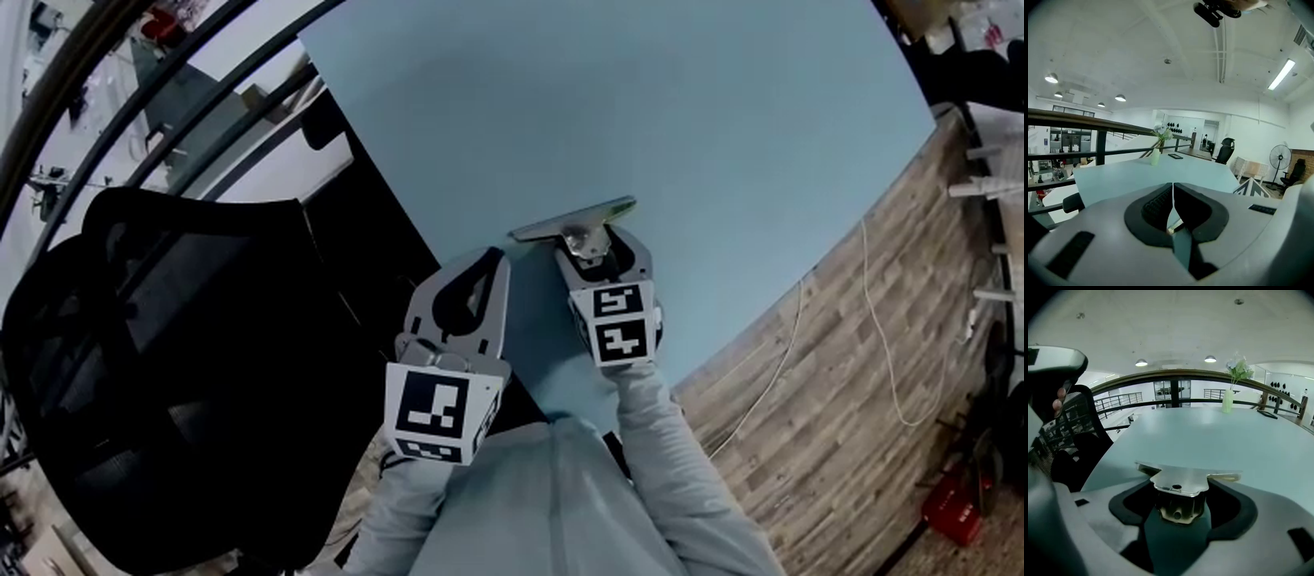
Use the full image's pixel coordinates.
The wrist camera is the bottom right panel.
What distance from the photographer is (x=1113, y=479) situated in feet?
0.399

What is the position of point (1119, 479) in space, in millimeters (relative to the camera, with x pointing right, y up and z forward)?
(-89, -76, 123)

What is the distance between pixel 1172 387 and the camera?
0.604m

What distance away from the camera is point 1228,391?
1.104ft

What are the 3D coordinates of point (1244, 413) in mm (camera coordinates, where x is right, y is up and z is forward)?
(445, 124, 396)

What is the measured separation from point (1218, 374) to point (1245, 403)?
417 millimetres

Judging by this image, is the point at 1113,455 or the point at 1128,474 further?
the point at 1113,455

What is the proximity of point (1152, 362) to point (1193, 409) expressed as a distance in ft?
19.271

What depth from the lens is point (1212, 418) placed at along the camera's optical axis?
1.096 feet

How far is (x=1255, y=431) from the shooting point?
0.211 meters

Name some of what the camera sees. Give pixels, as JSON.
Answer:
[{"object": "block", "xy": [1178, 500]}]

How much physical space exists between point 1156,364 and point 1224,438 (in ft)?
20.751

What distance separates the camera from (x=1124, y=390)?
15.148 ft

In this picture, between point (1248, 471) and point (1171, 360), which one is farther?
point (1171, 360)

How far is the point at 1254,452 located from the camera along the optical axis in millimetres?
133

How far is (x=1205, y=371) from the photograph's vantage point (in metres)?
0.510

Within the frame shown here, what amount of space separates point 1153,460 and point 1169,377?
59.9 cm

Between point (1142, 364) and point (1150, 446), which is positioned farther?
point (1142, 364)
